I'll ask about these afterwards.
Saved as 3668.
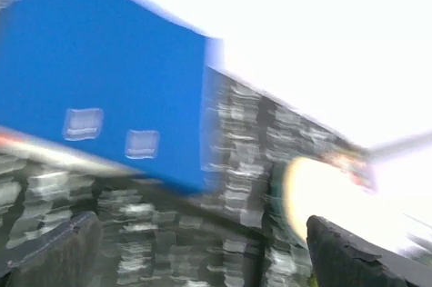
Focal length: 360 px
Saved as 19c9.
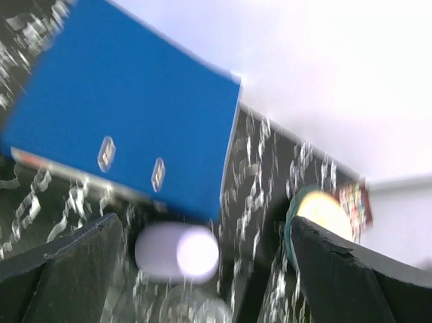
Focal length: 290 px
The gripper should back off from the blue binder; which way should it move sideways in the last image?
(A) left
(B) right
B
